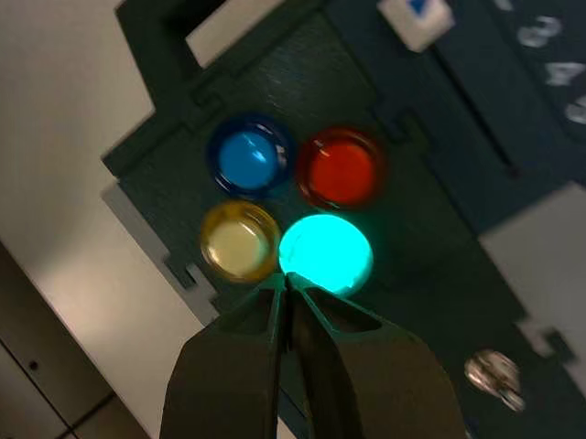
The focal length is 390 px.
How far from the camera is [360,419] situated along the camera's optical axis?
0.070 metres

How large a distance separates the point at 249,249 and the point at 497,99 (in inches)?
3.93

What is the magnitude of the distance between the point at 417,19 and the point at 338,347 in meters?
0.098

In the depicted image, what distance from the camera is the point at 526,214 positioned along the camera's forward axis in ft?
0.472

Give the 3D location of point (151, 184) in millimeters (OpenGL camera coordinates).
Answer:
(-56, 14, -150)

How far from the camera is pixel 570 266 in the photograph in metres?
0.148

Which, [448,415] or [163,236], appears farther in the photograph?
[163,236]

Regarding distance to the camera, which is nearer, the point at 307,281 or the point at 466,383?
the point at 307,281

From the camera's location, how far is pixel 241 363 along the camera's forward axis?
0.075 metres

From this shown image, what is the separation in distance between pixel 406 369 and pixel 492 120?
0.099m

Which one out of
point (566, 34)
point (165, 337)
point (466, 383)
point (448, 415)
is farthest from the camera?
point (165, 337)

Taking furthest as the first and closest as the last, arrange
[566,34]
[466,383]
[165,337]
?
[165,337], [466,383], [566,34]

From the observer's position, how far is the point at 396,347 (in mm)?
81

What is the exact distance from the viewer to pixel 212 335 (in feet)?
0.282

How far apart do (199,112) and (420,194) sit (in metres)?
0.086

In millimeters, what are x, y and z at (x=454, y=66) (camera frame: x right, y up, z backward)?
(53, 51, -133)

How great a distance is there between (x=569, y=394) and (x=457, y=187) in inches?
3.76

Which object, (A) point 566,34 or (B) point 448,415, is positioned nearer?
(B) point 448,415

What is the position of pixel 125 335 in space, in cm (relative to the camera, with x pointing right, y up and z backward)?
(-11.9, -8.2, -26.8)

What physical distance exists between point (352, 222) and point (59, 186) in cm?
20.3

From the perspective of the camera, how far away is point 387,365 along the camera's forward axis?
0.075m

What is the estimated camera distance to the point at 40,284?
10.39 inches

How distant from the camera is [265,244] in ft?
0.481
